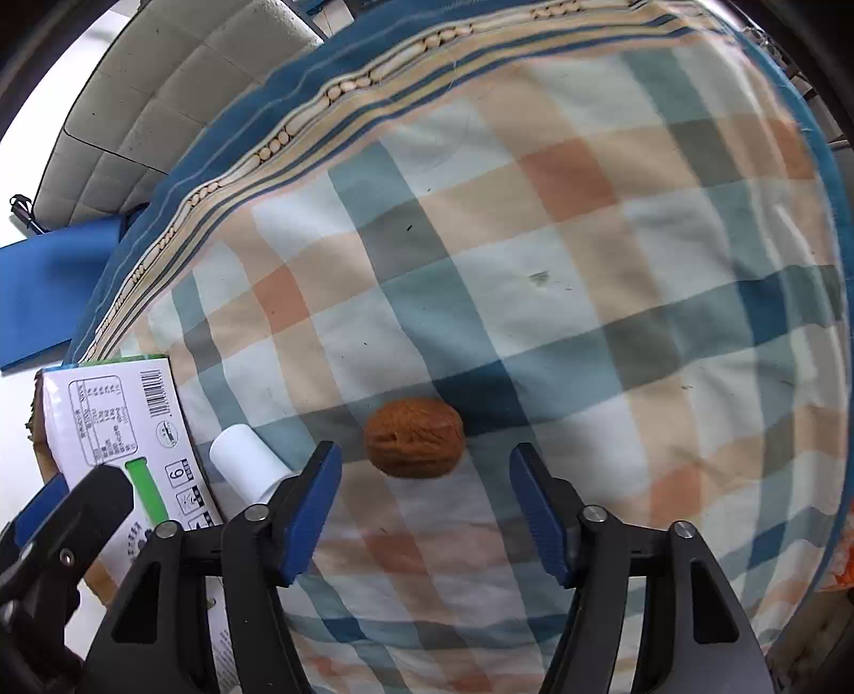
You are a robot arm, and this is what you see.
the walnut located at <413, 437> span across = 3.8 cm.
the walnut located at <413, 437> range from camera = 11.7 cm.
